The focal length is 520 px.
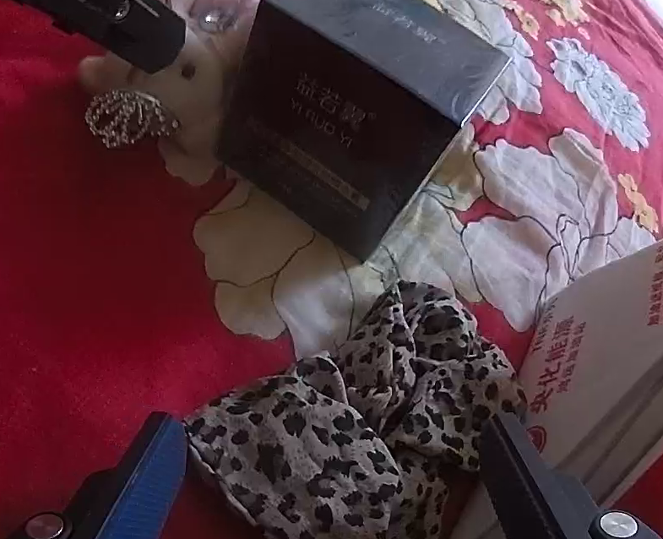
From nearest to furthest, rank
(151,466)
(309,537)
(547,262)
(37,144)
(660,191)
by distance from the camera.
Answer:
(151,466), (309,537), (37,144), (547,262), (660,191)

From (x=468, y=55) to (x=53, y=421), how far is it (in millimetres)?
179

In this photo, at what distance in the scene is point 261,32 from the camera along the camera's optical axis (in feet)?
0.50

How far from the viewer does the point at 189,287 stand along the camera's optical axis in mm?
165

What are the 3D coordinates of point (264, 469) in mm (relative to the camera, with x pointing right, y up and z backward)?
(-18, -53, -130)

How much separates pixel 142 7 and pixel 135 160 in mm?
72

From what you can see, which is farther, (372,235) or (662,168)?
(662,168)

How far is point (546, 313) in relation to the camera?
0.20m

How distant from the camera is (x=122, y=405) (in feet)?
0.45

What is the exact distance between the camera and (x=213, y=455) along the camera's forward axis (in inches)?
5.17

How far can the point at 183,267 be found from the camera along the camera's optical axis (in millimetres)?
167

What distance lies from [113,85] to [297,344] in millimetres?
110

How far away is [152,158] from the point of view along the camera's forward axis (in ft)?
0.59

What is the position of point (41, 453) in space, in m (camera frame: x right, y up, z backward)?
(-0.080, -0.050, -0.121)

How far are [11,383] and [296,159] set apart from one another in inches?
4.62

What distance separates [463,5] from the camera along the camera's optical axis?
12.06 inches

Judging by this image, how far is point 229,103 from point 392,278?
8.8cm

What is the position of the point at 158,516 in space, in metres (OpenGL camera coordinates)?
(-0.035, -0.050, -0.093)

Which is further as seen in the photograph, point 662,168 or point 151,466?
point 662,168

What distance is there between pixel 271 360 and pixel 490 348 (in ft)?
0.24

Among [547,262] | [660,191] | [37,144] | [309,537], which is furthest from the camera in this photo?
[660,191]

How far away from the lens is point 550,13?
36.7 centimetres
